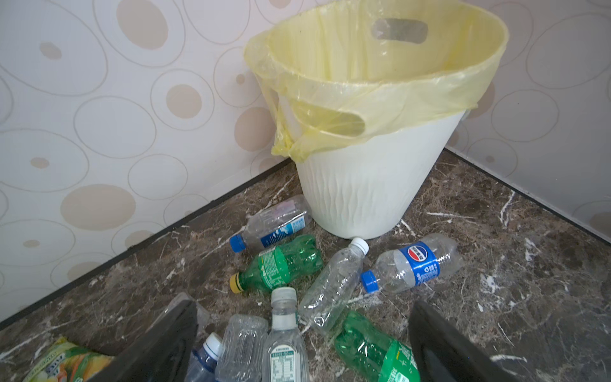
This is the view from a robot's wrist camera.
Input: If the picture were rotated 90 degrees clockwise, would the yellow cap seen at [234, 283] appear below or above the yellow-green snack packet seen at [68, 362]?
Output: below
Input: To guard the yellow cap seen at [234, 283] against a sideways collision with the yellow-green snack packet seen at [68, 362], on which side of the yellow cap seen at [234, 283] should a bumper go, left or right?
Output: left
